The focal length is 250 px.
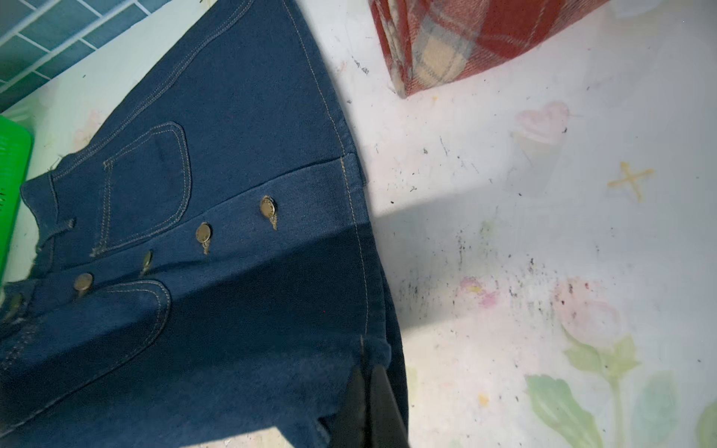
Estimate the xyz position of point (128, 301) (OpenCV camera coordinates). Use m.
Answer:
(-0.213, 0.057, 0.226)

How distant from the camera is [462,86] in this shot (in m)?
0.217

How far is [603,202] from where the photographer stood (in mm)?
176

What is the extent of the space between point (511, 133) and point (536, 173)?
3.6 cm

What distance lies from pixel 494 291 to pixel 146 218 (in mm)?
344

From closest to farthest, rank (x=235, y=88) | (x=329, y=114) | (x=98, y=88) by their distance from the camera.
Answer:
1. (x=329, y=114)
2. (x=235, y=88)
3. (x=98, y=88)

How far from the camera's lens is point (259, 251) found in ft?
0.699

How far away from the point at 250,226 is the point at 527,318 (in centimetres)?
22.7

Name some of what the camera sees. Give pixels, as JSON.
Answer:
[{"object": "denim skirt", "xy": [232, 329]}]

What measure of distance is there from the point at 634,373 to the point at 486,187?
14.4 centimetres

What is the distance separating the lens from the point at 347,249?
0.201m

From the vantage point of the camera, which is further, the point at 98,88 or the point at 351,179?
the point at 98,88

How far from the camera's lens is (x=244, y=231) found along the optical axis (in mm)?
220

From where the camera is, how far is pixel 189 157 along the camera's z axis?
0.266 metres

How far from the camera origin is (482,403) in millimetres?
179

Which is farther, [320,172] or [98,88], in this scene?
[98,88]

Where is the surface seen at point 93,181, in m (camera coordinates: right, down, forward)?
(-0.338, -0.062, 0.314)

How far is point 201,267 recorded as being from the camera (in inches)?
8.71
